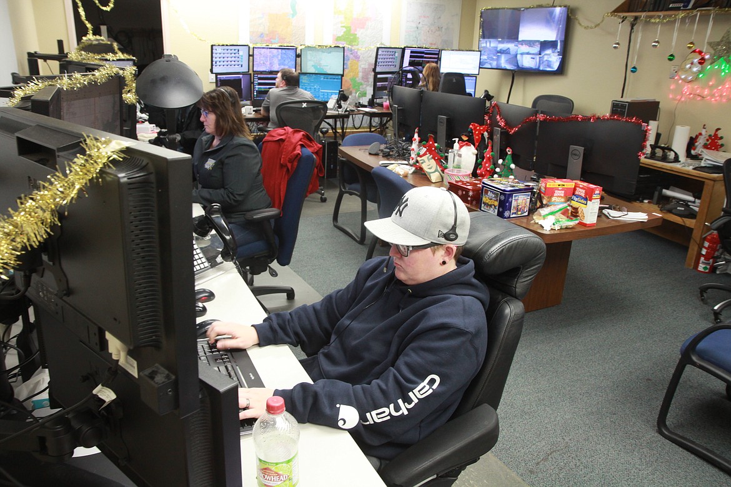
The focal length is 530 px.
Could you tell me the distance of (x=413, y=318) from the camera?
53.1 inches

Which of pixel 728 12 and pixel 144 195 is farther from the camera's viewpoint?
pixel 728 12

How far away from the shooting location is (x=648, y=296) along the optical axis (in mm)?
3562

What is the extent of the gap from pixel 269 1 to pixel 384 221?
574 centimetres

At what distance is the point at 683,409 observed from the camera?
8.02 feet

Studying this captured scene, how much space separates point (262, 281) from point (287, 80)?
8.83 feet

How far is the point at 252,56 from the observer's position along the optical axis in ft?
20.3

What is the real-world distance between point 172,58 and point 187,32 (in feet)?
13.9

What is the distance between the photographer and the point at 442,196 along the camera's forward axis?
54.0 inches

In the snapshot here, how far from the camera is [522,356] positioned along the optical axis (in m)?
2.81

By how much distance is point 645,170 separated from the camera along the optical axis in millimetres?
4367

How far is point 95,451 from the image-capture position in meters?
1.04

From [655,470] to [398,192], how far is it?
1745 mm

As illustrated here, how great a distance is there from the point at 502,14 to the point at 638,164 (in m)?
4.63

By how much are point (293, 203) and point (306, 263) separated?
1.13 m

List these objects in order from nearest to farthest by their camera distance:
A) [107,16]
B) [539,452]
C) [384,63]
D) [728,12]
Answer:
[539,452] < [728,12] < [107,16] < [384,63]

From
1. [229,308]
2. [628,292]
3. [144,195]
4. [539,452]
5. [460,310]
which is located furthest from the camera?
[628,292]

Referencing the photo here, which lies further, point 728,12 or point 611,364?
point 728,12

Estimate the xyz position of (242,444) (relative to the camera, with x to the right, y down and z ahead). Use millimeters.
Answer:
(-255, 417, 1107)

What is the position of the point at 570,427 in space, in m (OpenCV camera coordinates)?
(0.88, 0.79, 2.29)

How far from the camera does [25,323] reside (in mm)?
1415

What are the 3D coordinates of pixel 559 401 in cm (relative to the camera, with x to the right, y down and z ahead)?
(89, 73, 245)

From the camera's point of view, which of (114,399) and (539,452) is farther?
(539,452)
